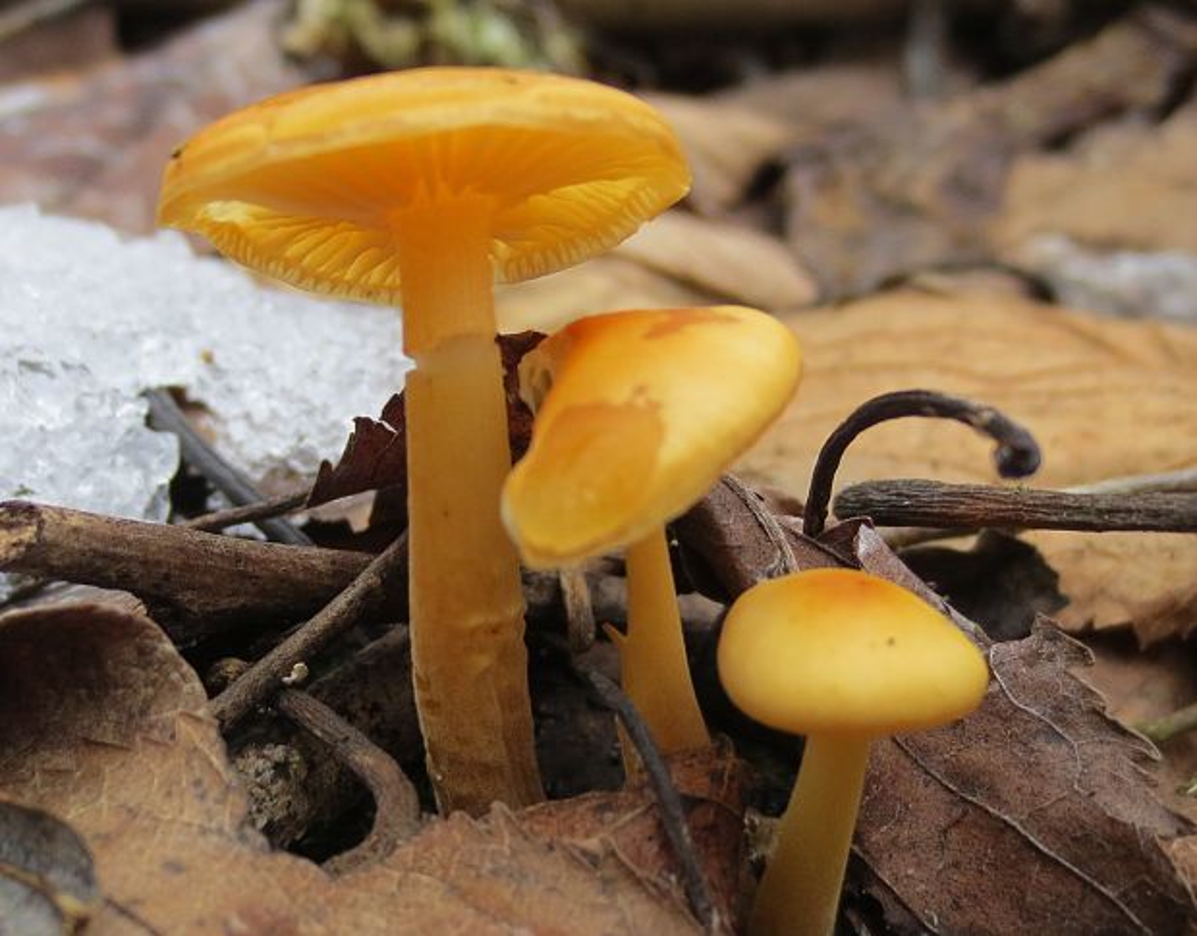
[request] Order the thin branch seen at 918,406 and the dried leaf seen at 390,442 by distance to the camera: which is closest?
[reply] the thin branch
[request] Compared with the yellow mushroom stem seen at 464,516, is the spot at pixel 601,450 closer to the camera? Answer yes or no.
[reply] yes
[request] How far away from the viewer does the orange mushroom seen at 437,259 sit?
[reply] 0.136 meters
